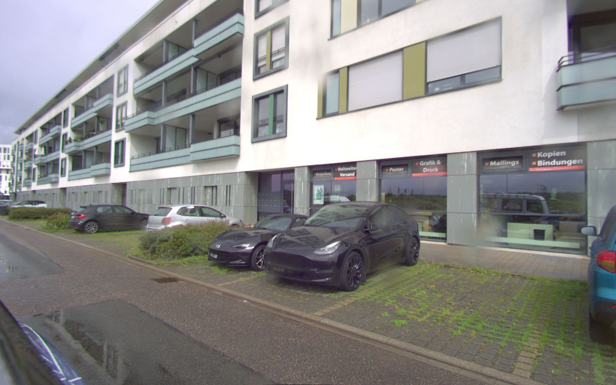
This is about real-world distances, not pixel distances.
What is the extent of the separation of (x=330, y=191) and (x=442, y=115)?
754 cm

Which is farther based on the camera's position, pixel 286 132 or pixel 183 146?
pixel 183 146

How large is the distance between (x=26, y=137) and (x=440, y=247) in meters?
86.7

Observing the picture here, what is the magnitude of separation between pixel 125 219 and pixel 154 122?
12.9 m

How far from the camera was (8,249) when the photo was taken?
9518 mm

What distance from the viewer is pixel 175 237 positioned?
8.68 meters

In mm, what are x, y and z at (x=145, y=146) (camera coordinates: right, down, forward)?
(-15345, -4269, 31055)

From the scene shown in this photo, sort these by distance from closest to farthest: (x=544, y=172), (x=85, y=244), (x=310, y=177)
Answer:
1. (x=544, y=172)
2. (x=85, y=244)
3. (x=310, y=177)

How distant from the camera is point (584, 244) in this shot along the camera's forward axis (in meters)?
9.08

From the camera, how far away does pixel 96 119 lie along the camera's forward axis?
37.8m

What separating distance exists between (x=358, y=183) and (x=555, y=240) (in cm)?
716

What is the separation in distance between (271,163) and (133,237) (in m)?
7.29

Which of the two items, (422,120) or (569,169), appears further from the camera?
(422,120)

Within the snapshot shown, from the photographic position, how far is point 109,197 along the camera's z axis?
109 ft

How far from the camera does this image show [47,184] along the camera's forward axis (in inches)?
2084

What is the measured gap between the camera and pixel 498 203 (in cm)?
1204

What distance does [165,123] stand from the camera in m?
26.0

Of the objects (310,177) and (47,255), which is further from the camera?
(310,177)

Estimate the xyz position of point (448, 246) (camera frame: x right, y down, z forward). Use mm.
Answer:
(4833, 1785, 10626)

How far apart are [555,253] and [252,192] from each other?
14173mm

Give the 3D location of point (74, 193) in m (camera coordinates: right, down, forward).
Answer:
(-30.41, 0.24, 42.51)

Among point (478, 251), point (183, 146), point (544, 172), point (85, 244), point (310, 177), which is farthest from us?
point (183, 146)

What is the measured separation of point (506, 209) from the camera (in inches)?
397
